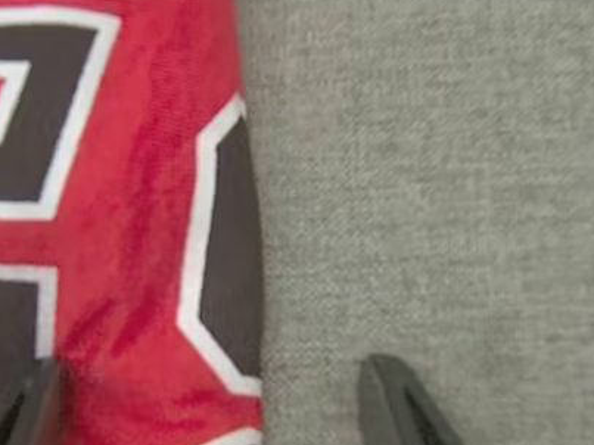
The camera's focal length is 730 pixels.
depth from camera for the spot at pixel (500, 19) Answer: 11.5 centimetres.
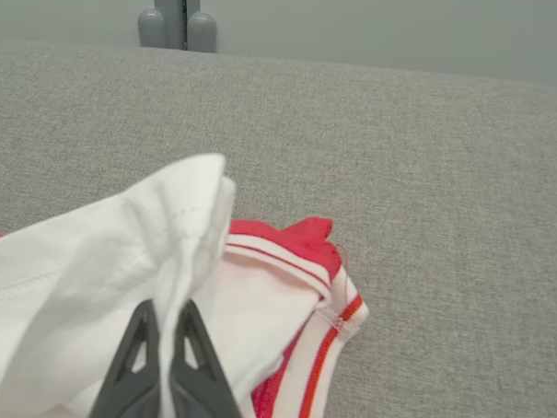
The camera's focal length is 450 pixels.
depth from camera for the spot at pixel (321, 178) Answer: 24.4 centimetres.
